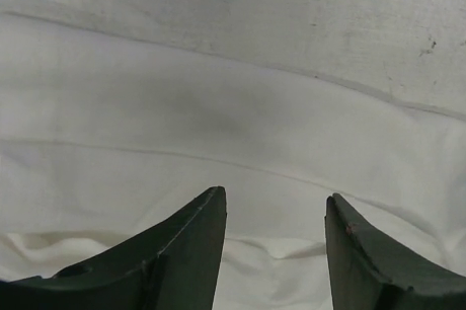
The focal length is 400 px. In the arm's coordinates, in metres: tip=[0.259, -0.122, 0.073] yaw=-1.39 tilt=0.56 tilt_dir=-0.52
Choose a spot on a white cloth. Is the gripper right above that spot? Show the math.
White cloth: pixel (97, 133)
Spot straight below the gripper: (232, 134)
Offset right in the image ≈ -0.062 m
Offset up in the image ≈ 0.010 m
Image right, in the arm's axes = (cos(yaw), sin(yaw)) = (cos(-1.39), sin(-1.39)) = (0.180, -0.984)
Image up, in the arm's axes = (-sin(yaw), cos(yaw)) = (0.984, 0.180)
Move = offset right * image right + offset up * image up = -0.062 * (0.180, -0.984) + 0.010 * (0.984, 0.180) = (-0.001, 0.063) m
Goal = tip + move = (0.259, -0.122) + (-0.001, 0.063) = (0.258, -0.059) m
Distance to move = sqrt((-0.001)^2 + 0.063^2) = 0.063 m
Lined up (within 0.02 m)? 0.063 >= 0.02, so no
